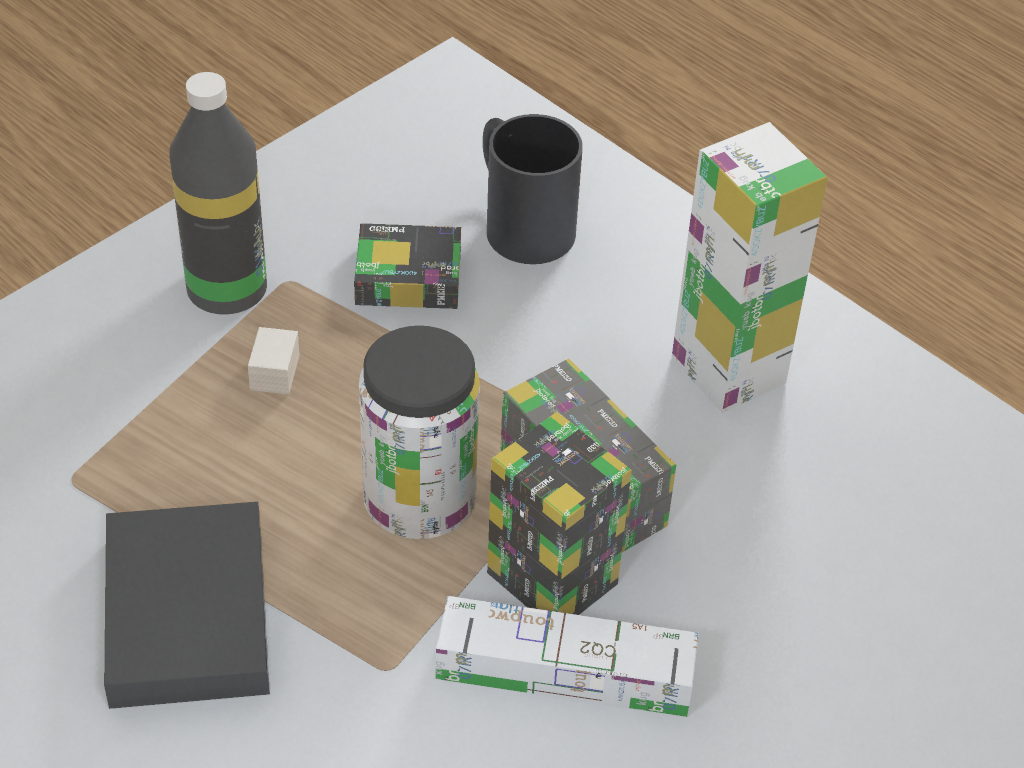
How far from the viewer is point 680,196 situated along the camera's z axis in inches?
68.96

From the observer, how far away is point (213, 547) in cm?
143.3

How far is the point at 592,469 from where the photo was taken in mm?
1361

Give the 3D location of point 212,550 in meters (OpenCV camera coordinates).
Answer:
(-0.218, 0.121, 1.431)

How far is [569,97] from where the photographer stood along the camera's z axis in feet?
9.787

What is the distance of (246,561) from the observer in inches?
56.11

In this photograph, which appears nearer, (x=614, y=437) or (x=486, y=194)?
(x=614, y=437)

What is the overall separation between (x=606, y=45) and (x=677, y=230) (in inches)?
55.35

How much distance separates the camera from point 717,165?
4.726ft

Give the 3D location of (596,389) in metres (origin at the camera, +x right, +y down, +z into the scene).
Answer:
(0.064, 0.004, 1.490)

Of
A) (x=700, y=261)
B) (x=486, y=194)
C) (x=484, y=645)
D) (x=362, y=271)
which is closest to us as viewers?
(x=484, y=645)

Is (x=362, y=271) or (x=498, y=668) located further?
(x=362, y=271)

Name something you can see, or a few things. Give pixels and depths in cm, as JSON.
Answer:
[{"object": "jar", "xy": [419, 431], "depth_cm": 138.4}, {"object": "box", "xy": [184, 605], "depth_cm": 139.7}]

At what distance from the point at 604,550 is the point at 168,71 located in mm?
1793

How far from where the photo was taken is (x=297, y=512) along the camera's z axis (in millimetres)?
1496

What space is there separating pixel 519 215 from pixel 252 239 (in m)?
0.225

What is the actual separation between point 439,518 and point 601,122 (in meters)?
1.575

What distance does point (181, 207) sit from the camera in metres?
1.562
